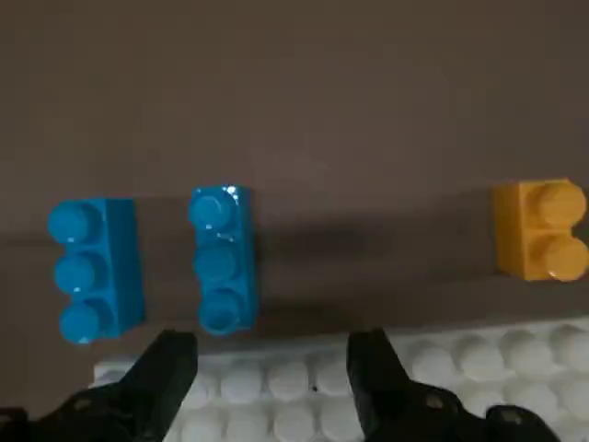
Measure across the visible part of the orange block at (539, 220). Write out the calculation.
Physical size ≈ 6.2 cm
Opposite edges: (538, 180), (542, 280)
Size in pixels = √((542 - 538)² + (280 - 180)²) = 100 px
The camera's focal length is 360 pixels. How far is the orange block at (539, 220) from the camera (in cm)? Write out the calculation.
Distance from the camera = focal length × physical size / size in pixels = 360 × 6.2 / 100 = 22.3 cm
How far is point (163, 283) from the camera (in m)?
0.272
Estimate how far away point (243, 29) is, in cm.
25.9
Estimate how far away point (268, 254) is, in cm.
26.7
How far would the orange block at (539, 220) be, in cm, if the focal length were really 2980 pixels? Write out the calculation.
Distance from the camera = focal length × physical size / size in pixels = 2980 × 6.2 / 100 = 184.8 cm
